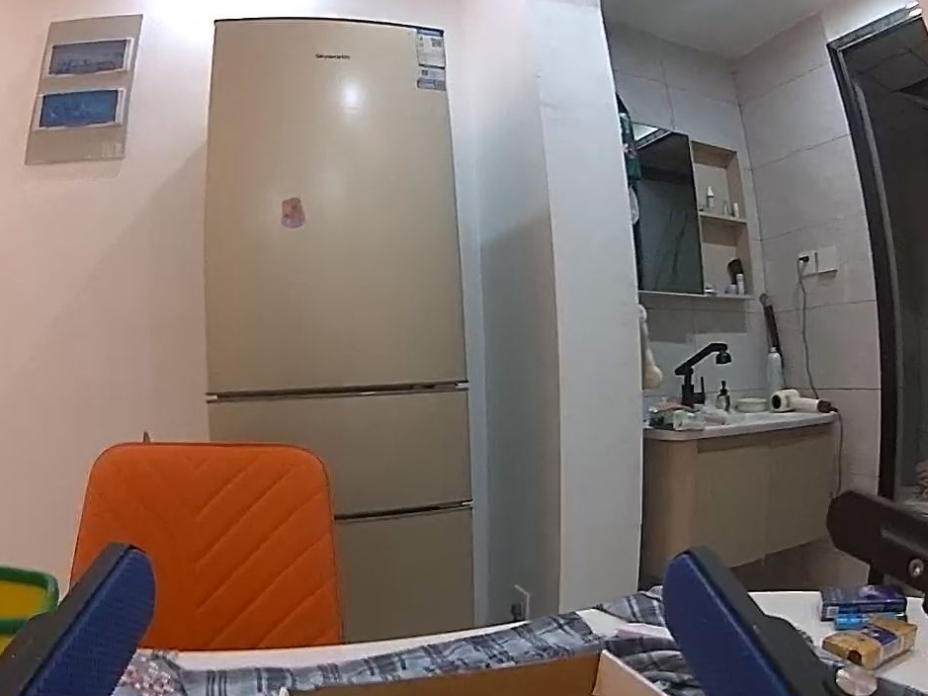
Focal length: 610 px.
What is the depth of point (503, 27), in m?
1.52
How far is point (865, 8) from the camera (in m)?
1.38
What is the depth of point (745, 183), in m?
2.04
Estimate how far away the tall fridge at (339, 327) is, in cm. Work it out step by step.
Real size ~ 50.4 cm
Opposite edges: (207, 333), (462, 323)
Size in pixels = sqrt((462 - 207)**2 + (333 - 323)**2) = 255 px
Distance from the camera = focal length * real size / size in pixels = 610 * 50.4 / 255 = 120.6 cm
